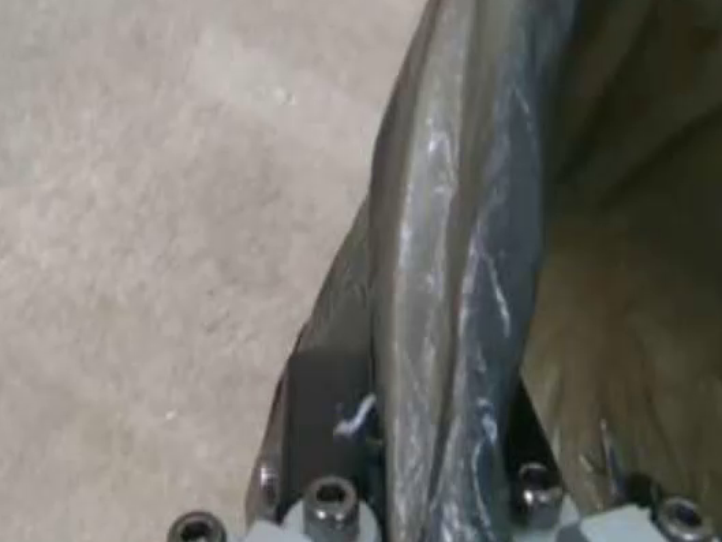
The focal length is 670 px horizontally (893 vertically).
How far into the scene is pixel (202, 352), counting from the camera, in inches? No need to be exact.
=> I'd estimate 14 inches.
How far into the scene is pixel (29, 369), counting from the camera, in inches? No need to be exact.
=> I'd estimate 13 inches.
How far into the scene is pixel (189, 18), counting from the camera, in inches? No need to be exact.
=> I'd estimate 18 inches.
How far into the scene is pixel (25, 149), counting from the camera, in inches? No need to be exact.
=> I'd estimate 15 inches.
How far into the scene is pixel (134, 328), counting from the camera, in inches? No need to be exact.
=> I'd estimate 14 inches.
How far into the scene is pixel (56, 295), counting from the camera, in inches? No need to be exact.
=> I'd estimate 13 inches.
